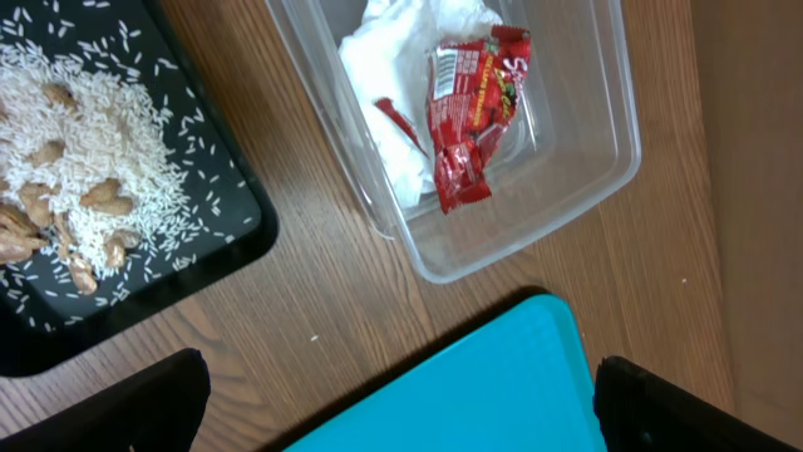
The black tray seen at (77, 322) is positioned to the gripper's left.
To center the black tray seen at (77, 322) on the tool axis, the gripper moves 22.2 centimetres to the left and 10.6 centimetres down.
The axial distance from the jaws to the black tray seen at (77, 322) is 14.6 centimetres.
